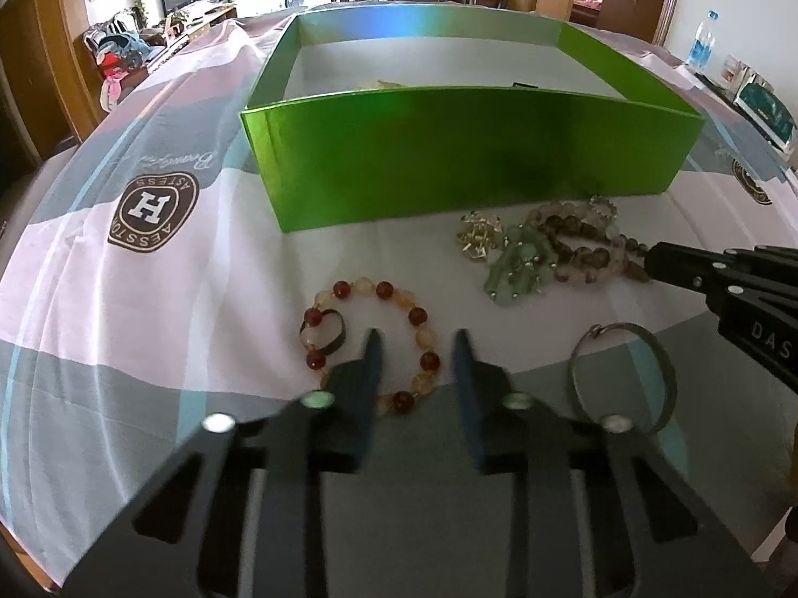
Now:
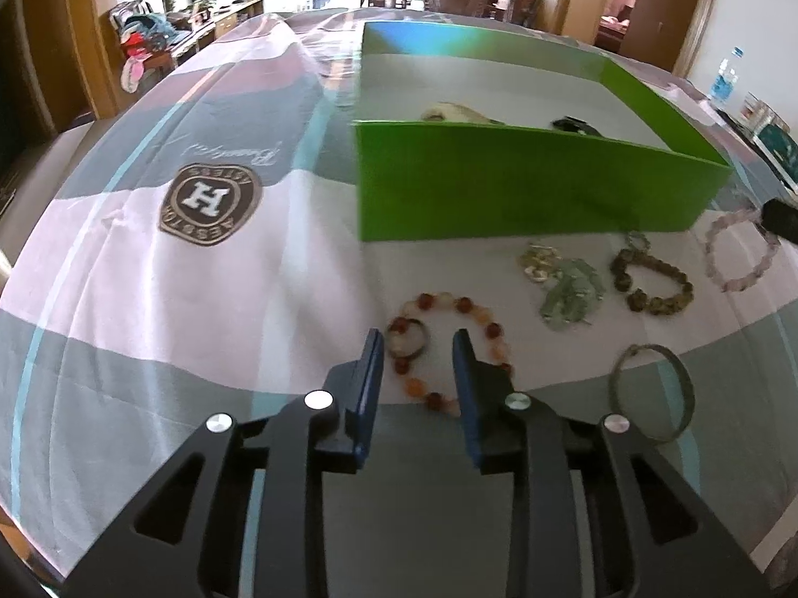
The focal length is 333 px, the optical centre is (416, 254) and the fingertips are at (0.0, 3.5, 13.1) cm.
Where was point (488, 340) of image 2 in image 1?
[412, 328]
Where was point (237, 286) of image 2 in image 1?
[171, 288]
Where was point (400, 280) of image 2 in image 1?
[320, 269]
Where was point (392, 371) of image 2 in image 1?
[306, 365]
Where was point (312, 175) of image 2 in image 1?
[239, 172]
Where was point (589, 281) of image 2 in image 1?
[537, 252]
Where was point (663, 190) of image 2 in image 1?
[627, 148]
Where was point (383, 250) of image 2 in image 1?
[304, 239]
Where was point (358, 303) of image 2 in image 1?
[274, 296]
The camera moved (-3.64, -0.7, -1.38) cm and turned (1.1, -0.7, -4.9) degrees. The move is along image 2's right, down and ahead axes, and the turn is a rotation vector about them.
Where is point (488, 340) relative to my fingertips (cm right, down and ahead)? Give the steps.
Same point in image 1: (412, 328)
Lens distortion: small
With the camera's turn undone = (412, 328) rotated by (-1.1, 0.7, 4.9) degrees = (409, 334)
Parallax in x = 409 − 488 = -79 px
Pixels from centre = 409 − 416 = -7 px
Depth = (focal length × move right − pixels from centre × move ahead) ÷ parallax = (333 × (-3.64) − (-7) × (-1.38)) ÷ (-79) = (-1212.12 − 9.66) ÷ (-79) = -1221.78 ÷ (-79) = 15.5 cm
Right of the camera ≈ 3.5 cm
Down from the camera ≈ 4.2 cm
Offset = (right, down, depth) − fingertips = (3.5, 4.2, 15.5) − (0.0, 3.5, 13.1) = (3.5, 0.7, 2.4) cm
Between the fingers? no
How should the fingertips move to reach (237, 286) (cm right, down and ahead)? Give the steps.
Same point in image 1: (171, 288)
Lens distortion: too large to triangulate
Estimated depth ≈ 15.5 cm
Right of the camera ≈ -9.3 cm
Down from the camera ≈ 1.7 cm
Offset = (right, down, depth) − fingertips = (-9.3, 1.7, 15.5) − (0.0, 3.5, 13.1) = (-9.3, -1.8, 2.4) cm
Between the fingers? no
